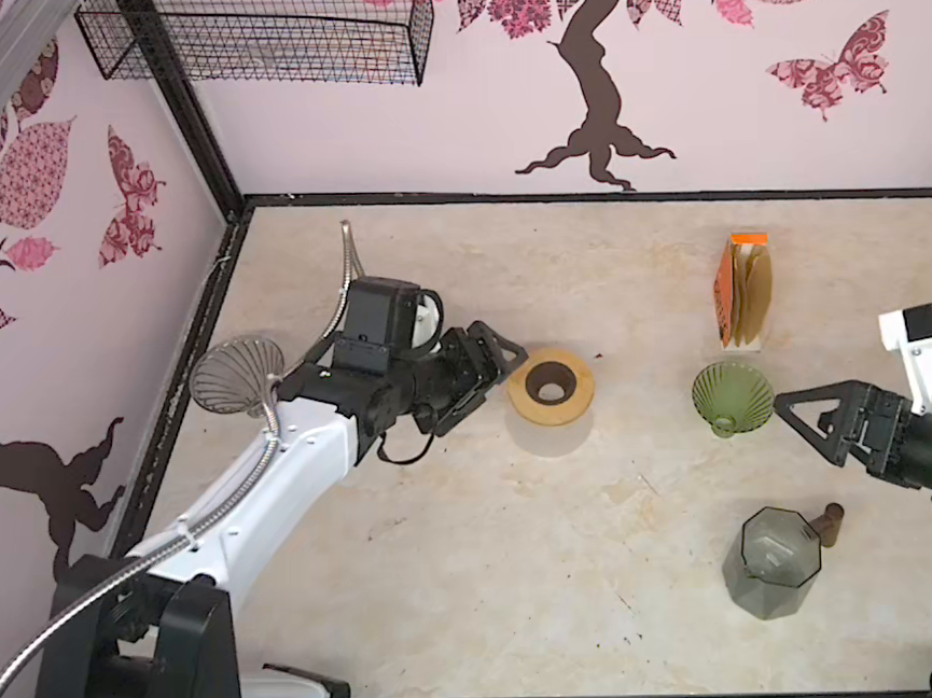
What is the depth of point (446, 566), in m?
0.878
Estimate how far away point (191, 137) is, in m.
1.124
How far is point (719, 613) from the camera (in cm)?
84.3
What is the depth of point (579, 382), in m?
0.907
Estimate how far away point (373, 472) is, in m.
0.941
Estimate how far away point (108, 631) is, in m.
0.461
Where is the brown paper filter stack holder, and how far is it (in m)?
(745, 269), 1.045 m
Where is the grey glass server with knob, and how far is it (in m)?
(774, 560), 0.920 m
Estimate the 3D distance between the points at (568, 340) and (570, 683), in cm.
42.3
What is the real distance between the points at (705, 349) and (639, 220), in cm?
25.8
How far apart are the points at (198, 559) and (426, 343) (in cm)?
31.8
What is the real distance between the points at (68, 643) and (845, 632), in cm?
72.2
